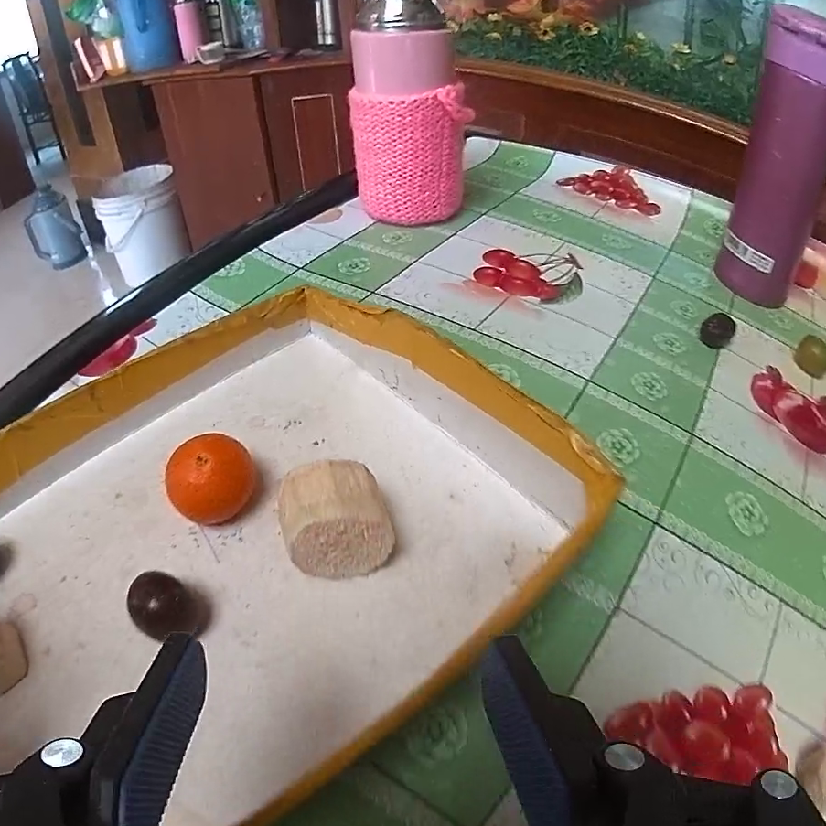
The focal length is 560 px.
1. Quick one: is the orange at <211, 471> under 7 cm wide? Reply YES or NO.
YES.
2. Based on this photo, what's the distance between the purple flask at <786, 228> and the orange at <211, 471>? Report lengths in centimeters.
~38.4 cm.
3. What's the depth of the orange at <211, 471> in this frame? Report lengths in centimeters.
~20.4 cm.
